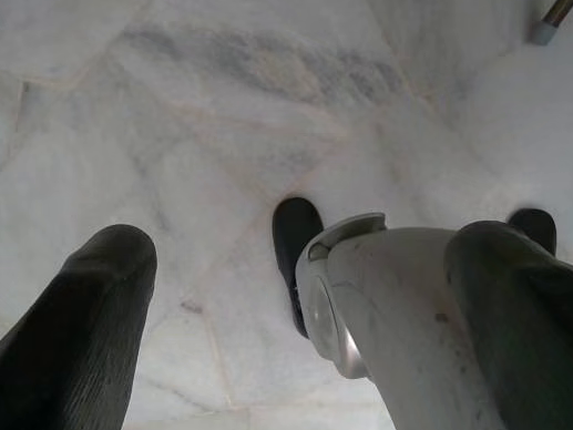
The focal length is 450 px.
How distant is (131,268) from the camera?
0.081m

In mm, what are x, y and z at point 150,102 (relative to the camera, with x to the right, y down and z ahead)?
(-172, -142, 567)

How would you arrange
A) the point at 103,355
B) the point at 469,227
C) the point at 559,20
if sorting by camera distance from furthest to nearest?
the point at 559,20 > the point at 469,227 > the point at 103,355

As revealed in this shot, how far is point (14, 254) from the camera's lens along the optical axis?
22.44 inches

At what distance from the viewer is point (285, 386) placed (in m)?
0.593

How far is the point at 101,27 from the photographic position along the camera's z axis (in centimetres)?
55.9

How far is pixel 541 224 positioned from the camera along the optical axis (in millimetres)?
578

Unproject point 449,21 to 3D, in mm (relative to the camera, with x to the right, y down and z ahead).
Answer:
(204, -243, 577)

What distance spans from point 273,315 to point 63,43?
1.426 feet

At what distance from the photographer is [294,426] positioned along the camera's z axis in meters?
0.596

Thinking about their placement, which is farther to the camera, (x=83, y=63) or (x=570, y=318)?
(x=83, y=63)

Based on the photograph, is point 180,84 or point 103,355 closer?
point 103,355

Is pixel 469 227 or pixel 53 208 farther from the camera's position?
pixel 53 208

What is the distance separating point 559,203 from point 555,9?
233mm

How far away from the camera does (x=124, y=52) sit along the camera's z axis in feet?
1.845

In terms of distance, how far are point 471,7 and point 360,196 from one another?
27.4 cm

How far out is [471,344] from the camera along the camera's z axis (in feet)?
0.316

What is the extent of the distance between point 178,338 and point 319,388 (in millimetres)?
197

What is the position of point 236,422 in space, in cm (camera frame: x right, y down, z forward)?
(-6.7, 27.7, 59.3)

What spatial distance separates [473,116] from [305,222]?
253 millimetres

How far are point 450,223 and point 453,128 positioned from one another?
12.1 cm

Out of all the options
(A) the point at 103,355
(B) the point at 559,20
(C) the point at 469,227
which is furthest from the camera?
(B) the point at 559,20

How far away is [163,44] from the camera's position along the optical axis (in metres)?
0.564
